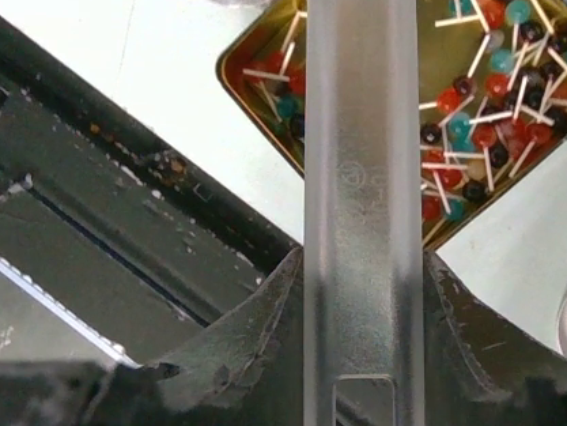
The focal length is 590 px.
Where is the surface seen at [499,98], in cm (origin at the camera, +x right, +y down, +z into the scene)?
(13.4, -7.1, 34.5)

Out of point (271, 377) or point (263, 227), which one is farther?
point (263, 227)

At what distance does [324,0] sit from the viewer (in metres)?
0.12

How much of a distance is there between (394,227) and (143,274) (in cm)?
35.7

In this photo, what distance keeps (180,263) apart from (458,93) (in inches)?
9.03

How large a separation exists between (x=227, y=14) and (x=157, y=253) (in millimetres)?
177

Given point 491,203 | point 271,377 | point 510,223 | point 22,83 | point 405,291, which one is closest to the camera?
point 271,377

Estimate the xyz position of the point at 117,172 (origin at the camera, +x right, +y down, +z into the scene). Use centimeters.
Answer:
(-11.7, -3.0, 44.1)

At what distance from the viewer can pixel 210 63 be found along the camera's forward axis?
0.41 metres

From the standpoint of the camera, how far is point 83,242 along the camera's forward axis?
1.491ft

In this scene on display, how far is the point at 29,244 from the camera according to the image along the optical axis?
1.537ft

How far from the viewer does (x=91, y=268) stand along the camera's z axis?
0.46 m

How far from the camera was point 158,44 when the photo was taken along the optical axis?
0.42 metres

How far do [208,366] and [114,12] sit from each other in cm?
39.2

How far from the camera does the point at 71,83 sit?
1.501 feet

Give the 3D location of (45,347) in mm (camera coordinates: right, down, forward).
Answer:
(-180, 103, 481)

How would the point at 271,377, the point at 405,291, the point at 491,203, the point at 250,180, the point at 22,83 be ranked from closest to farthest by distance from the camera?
the point at 271,377 → the point at 405,291 → the point at 491,203 → the point at 250,180 → the point at 22,83

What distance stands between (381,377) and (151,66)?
1.153ft

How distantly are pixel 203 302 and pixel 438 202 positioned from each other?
186 mm

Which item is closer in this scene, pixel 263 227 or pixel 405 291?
pixel 405 291

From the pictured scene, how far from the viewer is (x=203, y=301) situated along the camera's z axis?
437 millimetres

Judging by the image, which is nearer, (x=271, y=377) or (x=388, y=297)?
(x=271, y=377)

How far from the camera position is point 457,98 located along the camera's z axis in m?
0.35
